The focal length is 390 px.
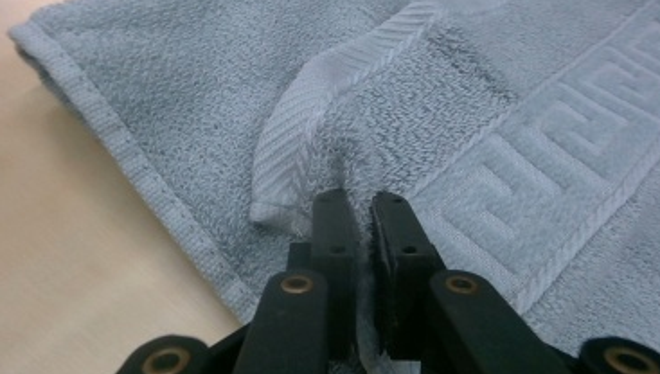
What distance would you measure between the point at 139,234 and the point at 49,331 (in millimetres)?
38

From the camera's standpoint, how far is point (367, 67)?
6.61 inches

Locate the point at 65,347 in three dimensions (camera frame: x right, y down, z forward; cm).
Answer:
(-7.6, 4.6, 10.8)

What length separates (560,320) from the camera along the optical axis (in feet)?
0.398

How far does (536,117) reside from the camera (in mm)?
179

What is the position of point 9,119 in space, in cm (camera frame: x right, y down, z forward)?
(-11.3, -2.4, 13.4)

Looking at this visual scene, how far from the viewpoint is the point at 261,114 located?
0.142 m

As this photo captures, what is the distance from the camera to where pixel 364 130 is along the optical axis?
0.138 metres

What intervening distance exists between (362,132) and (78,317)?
107mm

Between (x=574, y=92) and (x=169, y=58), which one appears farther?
(x=574, y=92)

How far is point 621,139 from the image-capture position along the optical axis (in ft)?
0.610

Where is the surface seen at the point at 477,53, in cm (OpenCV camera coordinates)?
(7.0, -6.3, 18.7)

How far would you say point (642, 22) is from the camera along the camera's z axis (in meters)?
0.236

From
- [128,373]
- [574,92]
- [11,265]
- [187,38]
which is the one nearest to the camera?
[128,373]

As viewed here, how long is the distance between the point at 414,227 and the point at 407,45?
120mm

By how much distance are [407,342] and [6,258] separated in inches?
4.75

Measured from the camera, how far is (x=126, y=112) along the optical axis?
0.114m

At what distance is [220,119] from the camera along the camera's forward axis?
5.27 inches

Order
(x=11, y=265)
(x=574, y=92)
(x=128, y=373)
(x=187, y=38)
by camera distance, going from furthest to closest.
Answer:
1. (x=574, y=92)
2. (x=187, y=38)
3. (x=11, y=265)
4. (x=128, y=373)

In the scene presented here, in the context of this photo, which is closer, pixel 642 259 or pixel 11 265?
pixel 11 265

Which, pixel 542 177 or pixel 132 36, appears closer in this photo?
pixel 132 36

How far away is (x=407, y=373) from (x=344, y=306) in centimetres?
2.5
